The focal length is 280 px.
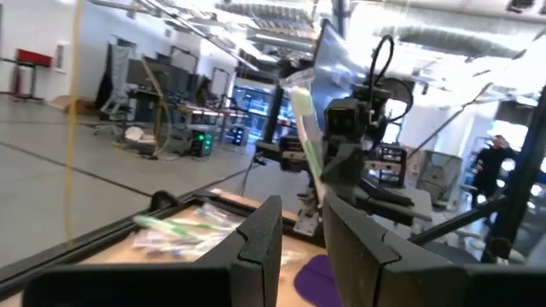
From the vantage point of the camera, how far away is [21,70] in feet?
16.766

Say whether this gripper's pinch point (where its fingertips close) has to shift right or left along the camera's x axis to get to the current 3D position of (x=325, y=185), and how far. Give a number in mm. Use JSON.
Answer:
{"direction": "right", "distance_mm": 51}

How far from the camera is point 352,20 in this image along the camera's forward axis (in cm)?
410.1

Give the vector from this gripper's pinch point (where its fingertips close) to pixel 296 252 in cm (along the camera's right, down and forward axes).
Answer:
(3.8, 19.9, 51.2)

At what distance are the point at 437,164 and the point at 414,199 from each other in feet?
8.862

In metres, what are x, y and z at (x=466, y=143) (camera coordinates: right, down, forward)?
(3.136, -0.205, 4.494)

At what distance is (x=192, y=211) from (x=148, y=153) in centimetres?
411.5

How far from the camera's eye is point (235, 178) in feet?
13.660

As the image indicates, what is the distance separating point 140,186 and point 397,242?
3.363 m

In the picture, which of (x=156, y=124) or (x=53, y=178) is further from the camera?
(x=156, y=124)

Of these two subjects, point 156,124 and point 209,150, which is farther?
point 209,150

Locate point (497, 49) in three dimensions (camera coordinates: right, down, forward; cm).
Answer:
(311.6, -148.9, 382.4)

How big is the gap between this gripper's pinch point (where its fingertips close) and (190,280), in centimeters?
7.7

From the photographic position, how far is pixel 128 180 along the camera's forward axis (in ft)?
10.301

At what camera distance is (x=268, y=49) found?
5.488 m

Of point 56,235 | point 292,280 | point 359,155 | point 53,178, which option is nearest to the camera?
point 359,155

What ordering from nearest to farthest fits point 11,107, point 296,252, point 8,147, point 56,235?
point 296,252 → point 56,235 → point 8,147 → point 11,107

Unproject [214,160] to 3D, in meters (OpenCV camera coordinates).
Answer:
(-1.073, 0.081, 4.894)

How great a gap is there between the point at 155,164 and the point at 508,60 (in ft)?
17.464

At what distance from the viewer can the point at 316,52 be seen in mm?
1051

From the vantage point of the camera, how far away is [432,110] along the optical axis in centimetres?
473.2

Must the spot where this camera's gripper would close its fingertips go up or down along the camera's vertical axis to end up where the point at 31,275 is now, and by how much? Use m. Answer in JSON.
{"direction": "down", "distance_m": 0.139}

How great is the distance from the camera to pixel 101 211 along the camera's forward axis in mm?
2342

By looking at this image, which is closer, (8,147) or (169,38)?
(8,147)

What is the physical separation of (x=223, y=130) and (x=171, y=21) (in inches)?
93.74

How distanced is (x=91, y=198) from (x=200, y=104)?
9.993ft

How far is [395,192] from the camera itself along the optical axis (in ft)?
3.547
